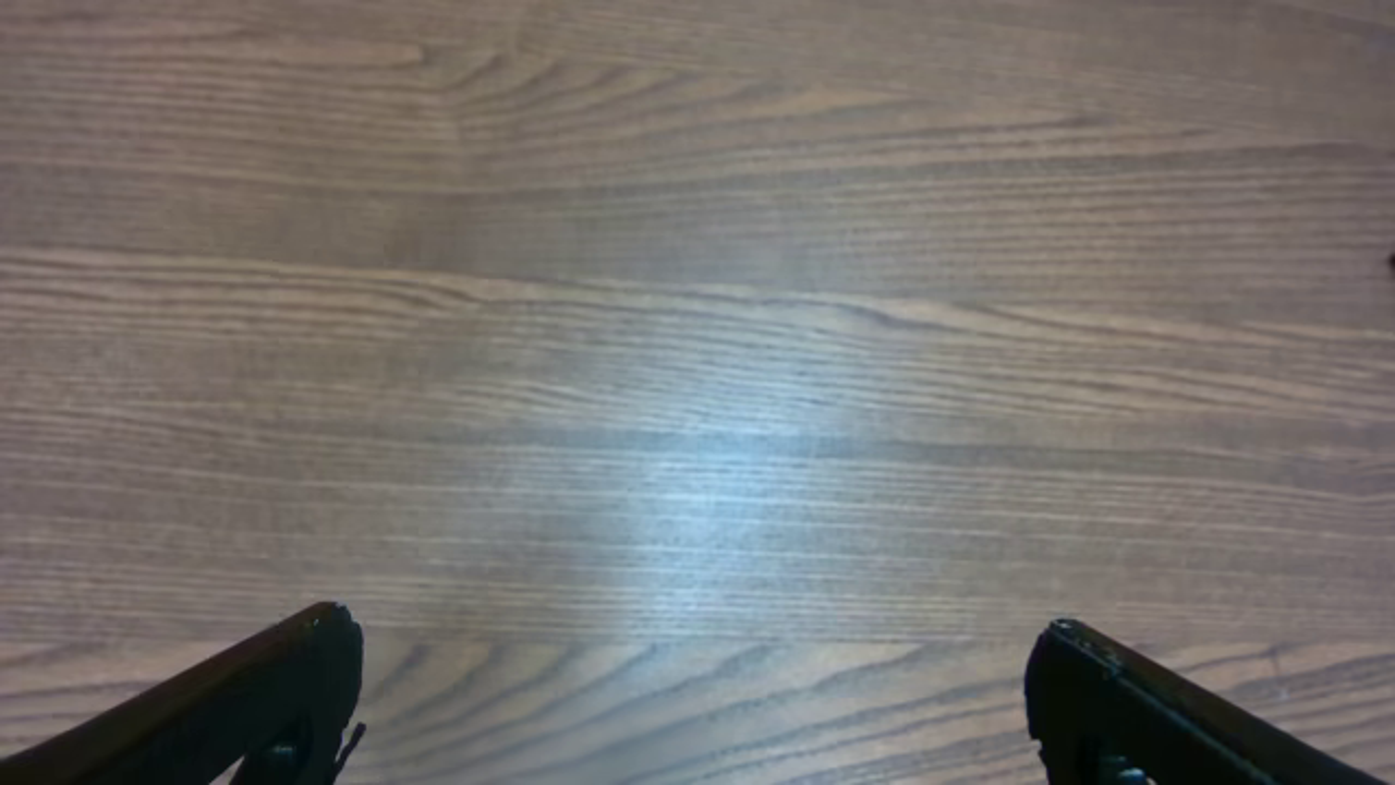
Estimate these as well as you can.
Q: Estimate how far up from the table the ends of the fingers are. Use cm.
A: 21.1
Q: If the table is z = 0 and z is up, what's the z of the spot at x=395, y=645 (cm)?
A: 0.0
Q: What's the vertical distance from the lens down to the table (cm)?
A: 31.1
